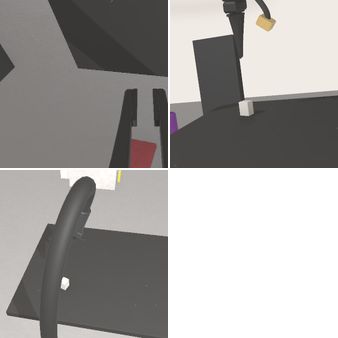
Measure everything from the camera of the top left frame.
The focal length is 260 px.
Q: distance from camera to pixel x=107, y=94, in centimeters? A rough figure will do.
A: Approximately 166 cm.
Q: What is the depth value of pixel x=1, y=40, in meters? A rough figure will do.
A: Approximately 1.76 m.
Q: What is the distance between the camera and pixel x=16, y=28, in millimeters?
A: 1598 mm.
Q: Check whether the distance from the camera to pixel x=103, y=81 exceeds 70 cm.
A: Yes
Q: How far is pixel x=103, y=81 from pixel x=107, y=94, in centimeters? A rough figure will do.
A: About 12 cm apart.
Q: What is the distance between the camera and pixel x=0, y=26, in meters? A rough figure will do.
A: It's roughly 1.65 m from the lens.
